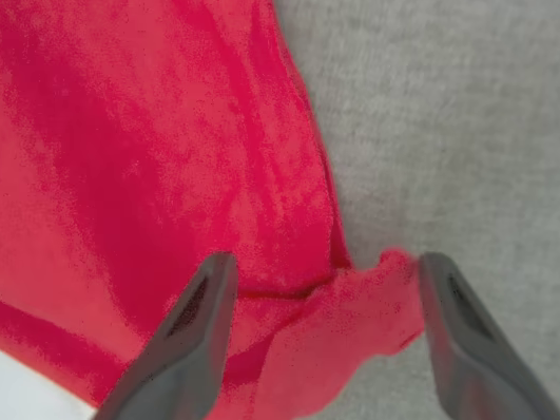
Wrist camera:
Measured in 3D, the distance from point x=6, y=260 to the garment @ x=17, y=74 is 0.049 meters.
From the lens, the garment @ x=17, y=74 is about 0.140 meters away.
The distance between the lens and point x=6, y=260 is 0.142 meters.
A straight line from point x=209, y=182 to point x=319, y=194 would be 0.029 meters long.
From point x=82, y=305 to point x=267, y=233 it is 0.055 meters.
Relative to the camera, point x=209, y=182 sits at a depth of 0.138 meters.
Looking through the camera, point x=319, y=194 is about 0.133 meters away.
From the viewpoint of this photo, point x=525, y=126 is 0.127 meters away.
